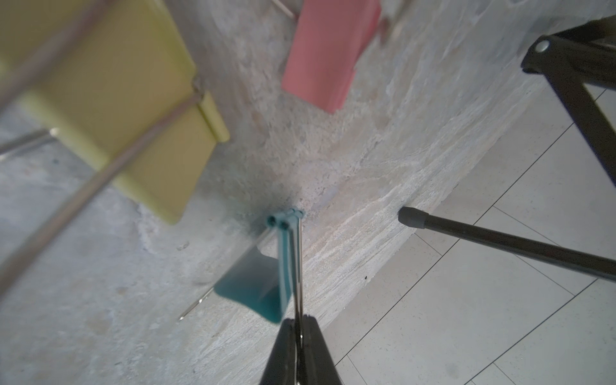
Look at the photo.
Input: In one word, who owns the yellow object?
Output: Unknown
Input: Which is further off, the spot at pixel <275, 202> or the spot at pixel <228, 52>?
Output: the spot at pixel <275, 202>
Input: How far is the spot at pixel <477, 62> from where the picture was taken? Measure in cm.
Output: 14.2 centimeters
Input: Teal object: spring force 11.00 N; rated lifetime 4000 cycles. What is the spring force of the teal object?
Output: 11.00 N
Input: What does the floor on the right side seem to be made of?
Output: The floor seems to be made of large, light grey tiles.
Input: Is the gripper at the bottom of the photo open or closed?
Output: The gripper looks closed, with its jaws brought together.
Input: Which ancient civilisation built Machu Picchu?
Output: Machu Picchu was built by the Inca civilisation.
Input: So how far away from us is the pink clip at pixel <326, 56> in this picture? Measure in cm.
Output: 6.2 centimeters
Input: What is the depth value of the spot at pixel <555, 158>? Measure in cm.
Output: 29.9 centimeters
